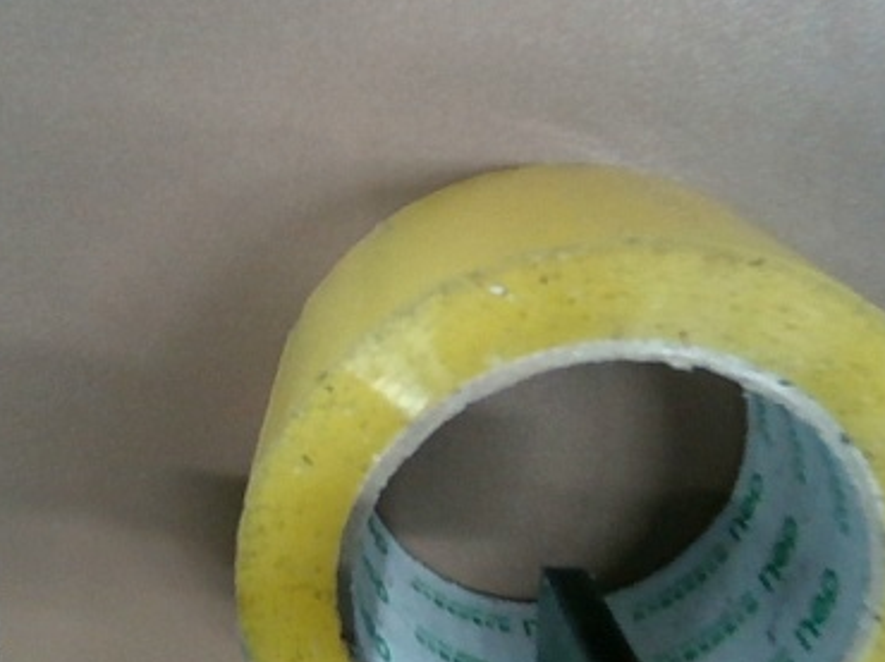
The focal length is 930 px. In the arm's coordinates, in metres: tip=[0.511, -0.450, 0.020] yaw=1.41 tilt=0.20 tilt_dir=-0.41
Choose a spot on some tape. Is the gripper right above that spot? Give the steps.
Tape: at (603, 472)
Spot straight below the gripper: (267, 616)
Gap right in the picture ≈ 0.064 m
Gap up in the picture ≈ 0.016 m
Picture right, in the arm's axes = (cos(yaw), sin(yaw)) = (cos(1.41), sin(1.41)) = (0.160, 0.987)
Picture up, in the arm's axes = (-sin(yaw), cos(yaw)) = (-0.987, 0.160)
Move = gap right * picture right + gap up * picture up = 0.064 * (0.160, 0.987) + 0.016 * (-0.987, 0.160) = (-0.006, 0.066) m
New position = tip + move = (0.511, -0.450) + (-0.006, 0.066) = (0.505, -0.384) m
Distance to move = sqrt((-0.006)^2 + 0.066^2) = 0.066 m
Lined up (within 0.02 m)? 0.066 >= 0.02, so no
